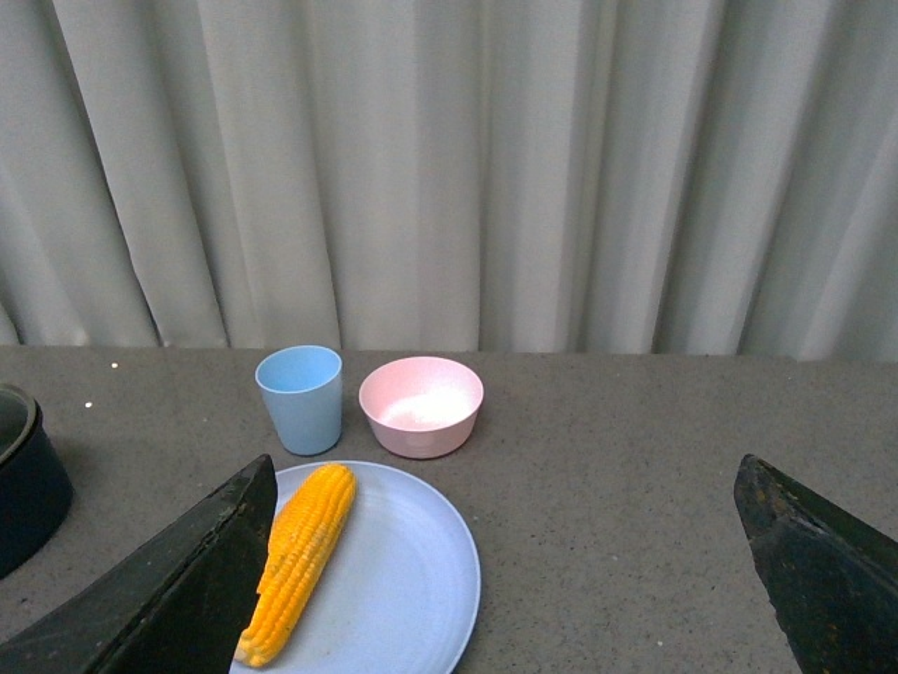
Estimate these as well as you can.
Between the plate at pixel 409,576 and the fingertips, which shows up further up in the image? The fingertips.
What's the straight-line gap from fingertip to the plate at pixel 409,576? Approximately 34.2 centimeters.
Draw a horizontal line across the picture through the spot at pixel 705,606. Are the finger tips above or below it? Above.
